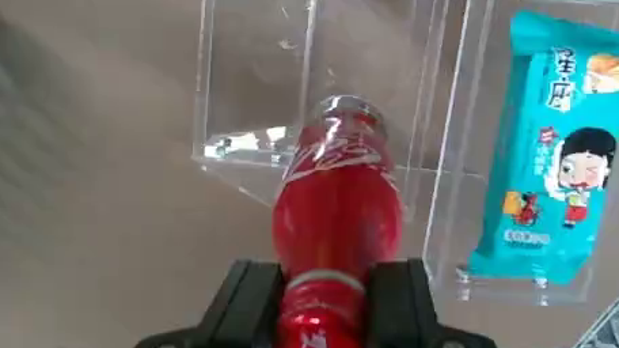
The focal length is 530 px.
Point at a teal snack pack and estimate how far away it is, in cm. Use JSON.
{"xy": [573, 75], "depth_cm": 21.4}
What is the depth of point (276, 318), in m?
0.124
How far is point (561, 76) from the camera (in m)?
0.214
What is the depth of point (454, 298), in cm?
44.9
